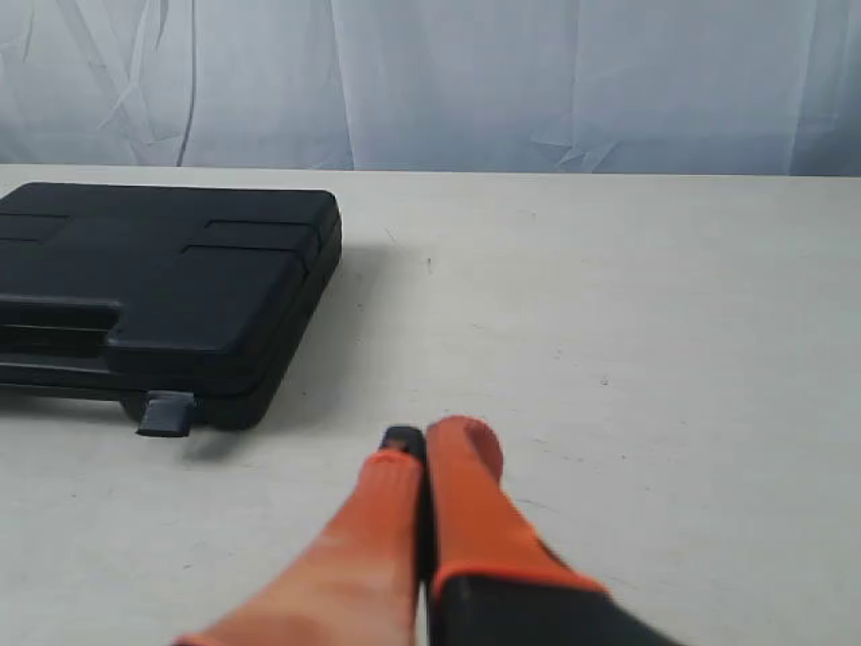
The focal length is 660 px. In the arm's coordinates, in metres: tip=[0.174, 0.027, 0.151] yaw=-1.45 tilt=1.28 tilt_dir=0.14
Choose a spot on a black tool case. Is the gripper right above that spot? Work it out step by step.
Black tool case: pixel (155, 298)
Going straight down, the gripper lands: below the picture
Gap right in the picture: about -0.170 m
Gap up in the picture: about 0.246 m
Picture right, in the arm's axes = (cos(yaw), sin(yaw)) = (cos(-1.45), sin(-1.45)) = (0.121, -0.993)
Picture up, in the arm's axes = (-sin(yaw), cos(yaw)) = (0.993, 0.121)
Move = gap right * picture right + gap up * picture up = -0.170 * (0.121, -0.993) + 0.246 * (0.993, 0.121) = (0.224, 0.199) m
New position = tip + move = (0.174, 0.027) + (0.224, 0.199) = (0.398, 0.226) m
Length of the move = sqrt(0.224^2 + 0.199^2) = 0.300 m
Lined up (within 0.02 m)? 0.300 >= 0.02, so no
